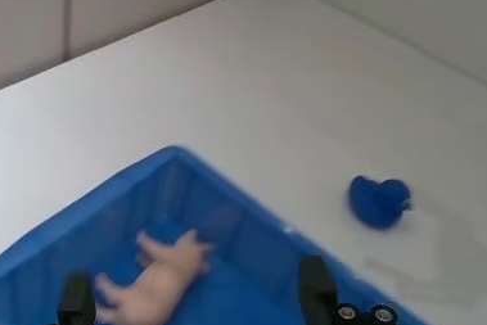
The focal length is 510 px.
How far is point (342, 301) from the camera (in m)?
0.313
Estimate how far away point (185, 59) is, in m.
0.583
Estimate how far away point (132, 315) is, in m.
0.305
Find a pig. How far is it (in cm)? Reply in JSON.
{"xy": [150, 285], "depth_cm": 32.0}
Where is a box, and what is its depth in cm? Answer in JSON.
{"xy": [216, 208], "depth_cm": 35.7}
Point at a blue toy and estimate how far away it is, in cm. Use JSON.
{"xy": [378, 201], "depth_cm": 42.6}
